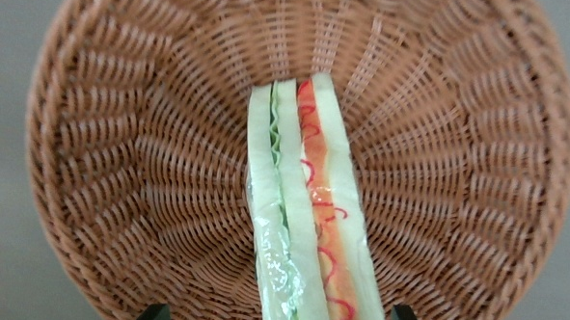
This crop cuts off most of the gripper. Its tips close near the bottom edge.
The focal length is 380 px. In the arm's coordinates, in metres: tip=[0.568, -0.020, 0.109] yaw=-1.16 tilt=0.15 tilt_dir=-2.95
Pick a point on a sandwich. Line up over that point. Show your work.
Sandwich: pixel (309, 234)
Spot straight below the gripper: (283, 310)
Error right in the picture ≈ 0.011 m
Error up in the picture ≈ 0.032 m
Picture right, in the arm's axes = (cos(yaw), sin(yaw)) = (cos(-1.16), sin(-1.16)) = (0.399, -0.917)
Picture up, in the arm's axes = (-sin(yaw), cos(yaw)) = (0.917, 0.399)
Move = error right · picture right + error up · picture up = 0.011 · (0.399, -0.917) + 0.032 · (0.917, 0.399) = (0.034, 0.003) m
New position = tip + move = (0.568, -0.020) + (0.034, 0.003) = (0.602, -0.017) m
Distance to move = √(0.034² + 0.003²) = 0.034 m
Lined up already (within 0.02 m)? 0.034 ≥ 0.02, so no
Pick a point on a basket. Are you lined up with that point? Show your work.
Basket: pixel (117, 147)
Spot straight below the gripper: (283, 310)
Error right in the picture ≈ -0.110 m
Error up in the picture ≈ 0.056 m
Picture right, in the arm's axes = (cos(yaw), sin(yaw)) = (cos(-1.16), sin(-1.16)) = (0.399, -0.917)
Picture up, in the arm's axes = (-sin(yaw), cos(yaw)) = (0.917, 0.399)
Move = error right · picture right + error up · picture up = -0.110 · (0.399, -0.917) + 0.056 · (0.917, 0.399) = (0.007, 0.123) m
New position = tip + move = (0.568, -0.020) + (0.007, 0.123) = (0.575, 0.103) m
Distance to move = √(0.007² + 0.123²) = 0.123 m
Lined up (within 0.02 m)? 0.123 ≥ 0.02, so no
